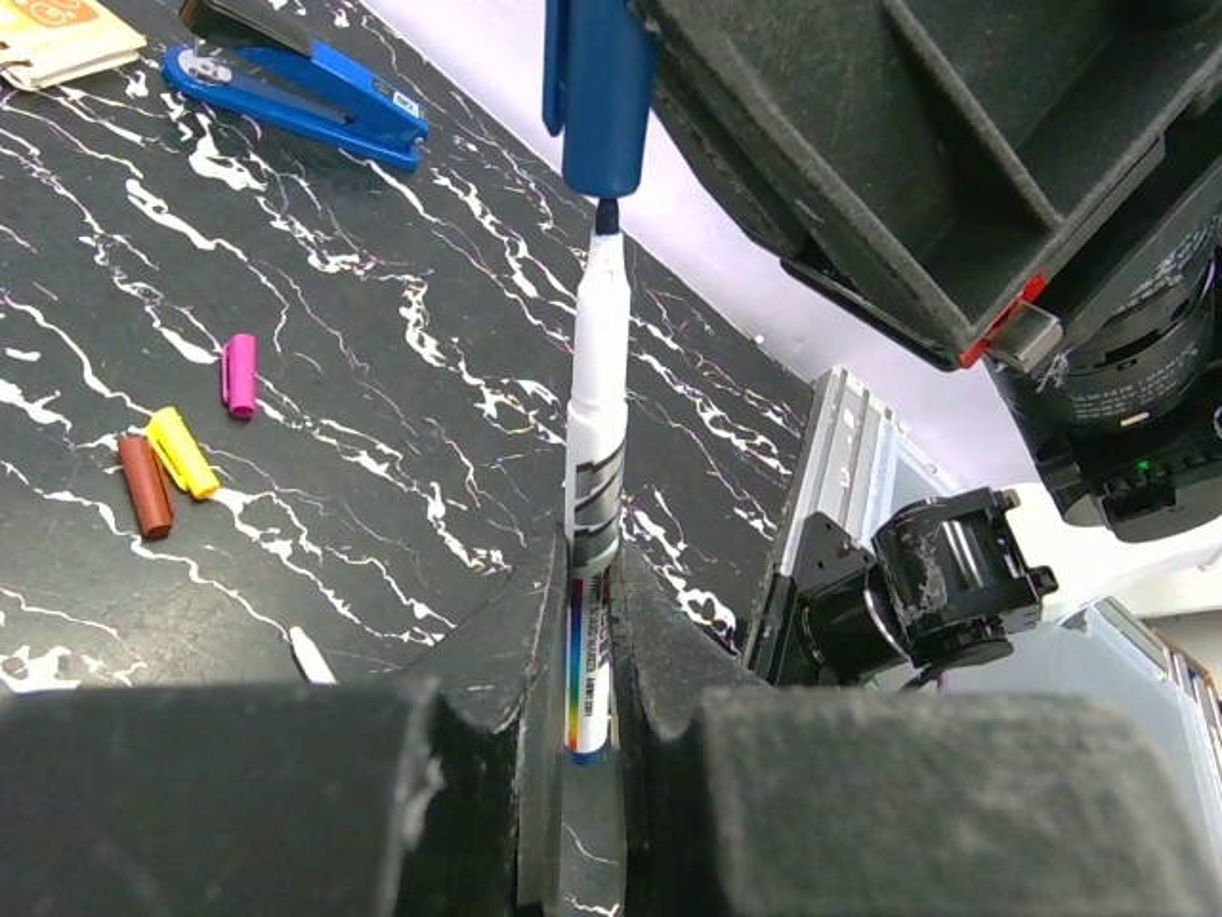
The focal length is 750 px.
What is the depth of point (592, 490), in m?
0.126
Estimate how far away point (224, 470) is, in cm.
33.3
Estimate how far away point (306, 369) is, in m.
0.384
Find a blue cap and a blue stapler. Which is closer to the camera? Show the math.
Blue cap: at (600, 56), depth ≈ 8.9 cm
Blue stapler: at (346, 106), depth ≈ 46.0 cm
Compare the depths: 8.9 < 46.0
Closer: blue cap
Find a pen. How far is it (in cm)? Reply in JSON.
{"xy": [604, 295], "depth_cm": 10.9}
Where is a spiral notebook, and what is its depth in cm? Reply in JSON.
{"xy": [52, 39], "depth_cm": 38.6}
